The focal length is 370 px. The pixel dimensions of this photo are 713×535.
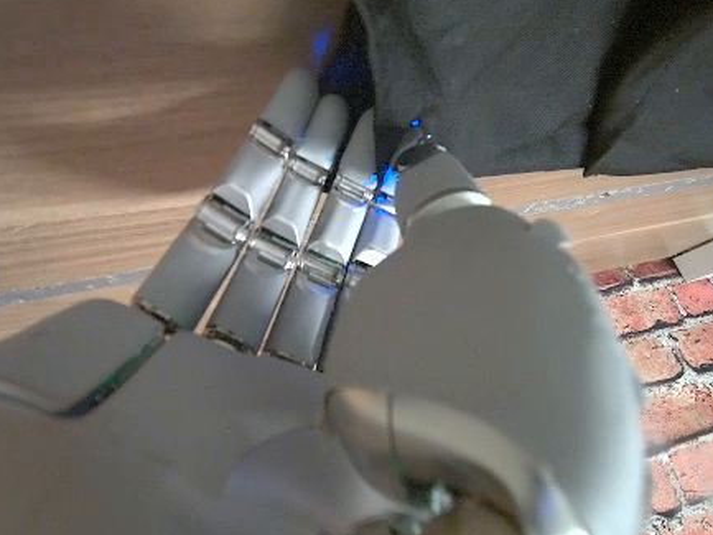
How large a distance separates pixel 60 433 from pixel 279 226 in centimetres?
7.1

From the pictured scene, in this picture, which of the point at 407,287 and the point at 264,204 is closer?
the point at 407,287

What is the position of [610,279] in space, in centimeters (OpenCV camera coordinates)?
(40.6, 1.8, 64.4)

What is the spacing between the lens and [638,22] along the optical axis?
5.82 inches

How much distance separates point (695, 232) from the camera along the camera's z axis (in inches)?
22.25

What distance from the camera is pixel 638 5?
0.470 feet

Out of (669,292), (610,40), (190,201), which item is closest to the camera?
(610,40)

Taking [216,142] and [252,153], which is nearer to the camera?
[252,153]

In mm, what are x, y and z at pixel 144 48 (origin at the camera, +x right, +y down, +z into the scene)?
(-67, -64, 109)

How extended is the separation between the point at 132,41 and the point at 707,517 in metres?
0.75

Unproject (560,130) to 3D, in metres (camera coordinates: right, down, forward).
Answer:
(0.098, -0.061, 0.191)

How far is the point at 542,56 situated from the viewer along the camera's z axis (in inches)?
5.92

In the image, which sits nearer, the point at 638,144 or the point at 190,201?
the point at 190,201

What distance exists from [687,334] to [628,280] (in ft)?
0.34

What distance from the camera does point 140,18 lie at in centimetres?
10.2

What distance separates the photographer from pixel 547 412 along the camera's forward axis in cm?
5.1

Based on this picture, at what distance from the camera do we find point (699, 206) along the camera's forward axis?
443 mm

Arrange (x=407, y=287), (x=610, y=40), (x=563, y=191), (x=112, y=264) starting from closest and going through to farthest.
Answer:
(x=407, y=287), (x=610, y=40), (x=112, y=264), (x=563, y=191)

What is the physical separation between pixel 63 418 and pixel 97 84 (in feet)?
0.36

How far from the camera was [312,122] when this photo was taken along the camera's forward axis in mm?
116

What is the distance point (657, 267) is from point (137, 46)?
80.5cm

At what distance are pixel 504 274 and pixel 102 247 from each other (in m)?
0.21

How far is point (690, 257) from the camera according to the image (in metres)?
0.66
